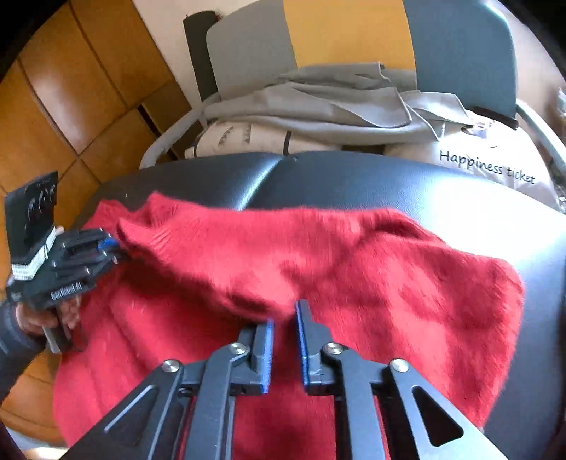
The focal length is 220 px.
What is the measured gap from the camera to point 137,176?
44.0 cm

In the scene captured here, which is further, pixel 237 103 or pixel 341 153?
pixel 237 103

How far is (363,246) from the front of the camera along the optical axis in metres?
0.135

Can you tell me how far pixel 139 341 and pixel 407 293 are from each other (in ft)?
0.651

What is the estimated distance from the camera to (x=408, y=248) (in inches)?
5.01

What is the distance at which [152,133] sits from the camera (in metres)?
0.896

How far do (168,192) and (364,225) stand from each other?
0.313 m

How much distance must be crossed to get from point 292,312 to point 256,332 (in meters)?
0.029

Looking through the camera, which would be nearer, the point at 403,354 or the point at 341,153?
the point at 403,354

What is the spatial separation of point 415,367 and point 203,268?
140 millimetres

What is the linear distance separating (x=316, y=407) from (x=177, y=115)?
4.552 feet

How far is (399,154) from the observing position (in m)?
0.396

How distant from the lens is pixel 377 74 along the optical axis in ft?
1.286

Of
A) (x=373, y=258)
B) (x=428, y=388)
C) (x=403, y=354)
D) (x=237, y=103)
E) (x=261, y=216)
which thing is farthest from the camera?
(x=237, y=103)

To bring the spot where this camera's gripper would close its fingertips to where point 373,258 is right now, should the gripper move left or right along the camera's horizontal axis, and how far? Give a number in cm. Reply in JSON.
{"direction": "right", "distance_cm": 5.6}

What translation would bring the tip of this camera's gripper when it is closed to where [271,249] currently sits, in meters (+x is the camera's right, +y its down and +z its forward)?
(-0.008, -0.034, 0.015)

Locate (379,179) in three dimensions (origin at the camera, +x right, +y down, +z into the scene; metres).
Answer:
(0.102, -0.070, 0.203)

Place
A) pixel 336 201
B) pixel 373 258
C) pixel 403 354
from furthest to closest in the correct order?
pixel 336 201, pixel 373 258, pixel 403 354

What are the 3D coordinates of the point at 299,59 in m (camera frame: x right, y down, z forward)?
(0.056, -0.605, 0.510)

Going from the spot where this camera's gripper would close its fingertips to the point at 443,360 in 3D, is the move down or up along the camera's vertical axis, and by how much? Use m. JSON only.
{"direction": "down", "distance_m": 0.028}

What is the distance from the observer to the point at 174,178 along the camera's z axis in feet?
1.120

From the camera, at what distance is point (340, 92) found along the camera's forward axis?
1.494ft

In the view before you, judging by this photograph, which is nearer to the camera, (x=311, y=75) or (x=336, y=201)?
(x=336, y=201)

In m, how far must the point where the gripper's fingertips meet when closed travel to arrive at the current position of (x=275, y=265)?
0.026

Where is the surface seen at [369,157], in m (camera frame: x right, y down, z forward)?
(0.103, -0.103, 0.224)

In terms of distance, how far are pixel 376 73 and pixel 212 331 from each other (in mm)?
636

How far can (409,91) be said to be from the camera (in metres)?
0.407
